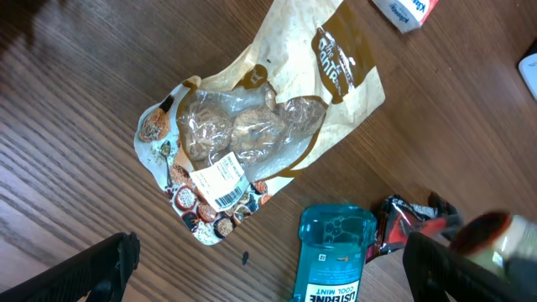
Operator: How far the fingers are from the white barcode sticker at (221, 180)?
Robot: 0.126 meters
Operator: How far forward, along the gripper's axis, is the snack bag at (245, 124) from the tips of the jaws?
Robot: 0.126 meters
Operator: Does the snack bag at (245, 124) appear on the left or right relative to the tool tip?
Robot: left
